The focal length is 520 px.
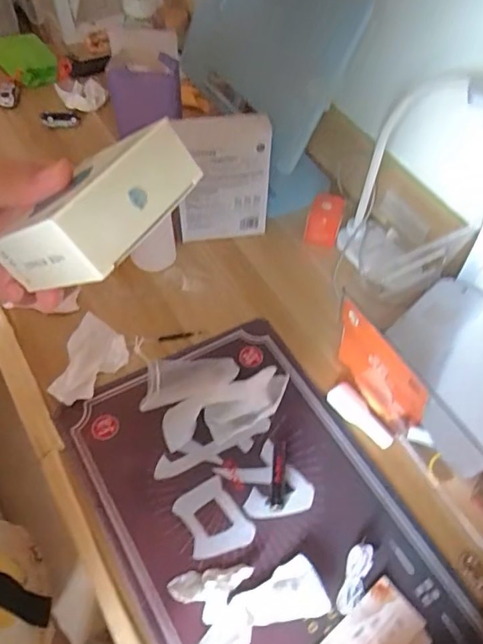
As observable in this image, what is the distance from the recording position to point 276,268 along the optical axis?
2.515ft

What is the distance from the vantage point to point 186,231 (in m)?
0.766

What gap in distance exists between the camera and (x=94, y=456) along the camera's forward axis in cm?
58.8

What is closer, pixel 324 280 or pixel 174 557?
pixel 174 557

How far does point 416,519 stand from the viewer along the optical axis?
55.3cm

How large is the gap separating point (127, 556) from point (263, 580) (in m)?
0.143

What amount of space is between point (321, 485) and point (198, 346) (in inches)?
9.21

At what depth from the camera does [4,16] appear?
1314 millimetres

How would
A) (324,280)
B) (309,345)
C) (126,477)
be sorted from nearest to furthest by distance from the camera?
(126,477) → (309,345) → (324,280)

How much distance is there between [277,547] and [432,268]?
380mm

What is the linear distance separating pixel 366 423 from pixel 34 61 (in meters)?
0.876

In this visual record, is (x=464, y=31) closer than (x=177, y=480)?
No

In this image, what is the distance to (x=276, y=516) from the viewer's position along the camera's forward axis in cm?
54.6

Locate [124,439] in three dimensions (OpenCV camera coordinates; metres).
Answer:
(-0.135, 0.138, 0.598)

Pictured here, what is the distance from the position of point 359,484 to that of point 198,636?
231 millimetres

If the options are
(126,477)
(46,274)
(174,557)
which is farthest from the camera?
(126,477)

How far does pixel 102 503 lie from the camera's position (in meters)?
0.557

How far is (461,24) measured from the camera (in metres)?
0.614

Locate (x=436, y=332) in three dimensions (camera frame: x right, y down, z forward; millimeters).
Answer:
(234, 13, 610)

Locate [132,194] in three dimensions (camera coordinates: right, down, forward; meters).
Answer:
(-0.040, -0.047, 0.198)

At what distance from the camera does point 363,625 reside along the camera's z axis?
479mm

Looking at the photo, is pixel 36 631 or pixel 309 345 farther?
pixel 309 345

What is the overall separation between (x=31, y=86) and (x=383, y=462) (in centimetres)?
87.8
